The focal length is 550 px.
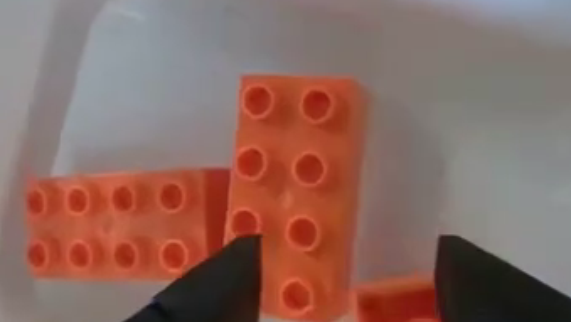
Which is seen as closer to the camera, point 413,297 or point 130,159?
point 413,297

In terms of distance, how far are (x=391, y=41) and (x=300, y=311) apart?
77 mm

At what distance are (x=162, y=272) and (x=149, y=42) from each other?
7.5 cm

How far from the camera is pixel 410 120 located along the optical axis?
15.1cm

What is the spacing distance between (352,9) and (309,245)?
68mm

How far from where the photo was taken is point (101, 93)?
185 mm

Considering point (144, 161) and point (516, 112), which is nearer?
point (516, 112)

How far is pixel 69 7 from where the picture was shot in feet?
0.59

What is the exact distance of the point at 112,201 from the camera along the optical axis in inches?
6.13

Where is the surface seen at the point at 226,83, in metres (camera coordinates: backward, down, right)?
(-0.170, -0.024, -0.018)

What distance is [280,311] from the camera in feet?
0.45

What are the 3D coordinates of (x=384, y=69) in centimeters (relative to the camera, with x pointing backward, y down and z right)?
(-15.3, -2.6, 2.8)

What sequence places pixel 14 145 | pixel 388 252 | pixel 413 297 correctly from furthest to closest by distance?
1. pixel 14 145
2. pixel 388 252
3. pixel 413 297

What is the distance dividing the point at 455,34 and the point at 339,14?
0.109 feet

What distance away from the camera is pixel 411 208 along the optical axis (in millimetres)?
150

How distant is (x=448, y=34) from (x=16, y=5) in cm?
12.6

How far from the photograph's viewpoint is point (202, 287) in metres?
0.08

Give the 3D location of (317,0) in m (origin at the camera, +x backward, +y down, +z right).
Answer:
(-0.157, -0.046, 0.009)

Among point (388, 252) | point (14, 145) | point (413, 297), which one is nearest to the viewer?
point (413, 297)

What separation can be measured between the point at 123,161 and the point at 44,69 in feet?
0.13

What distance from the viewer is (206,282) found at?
8.2cm

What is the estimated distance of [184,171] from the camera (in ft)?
0.49
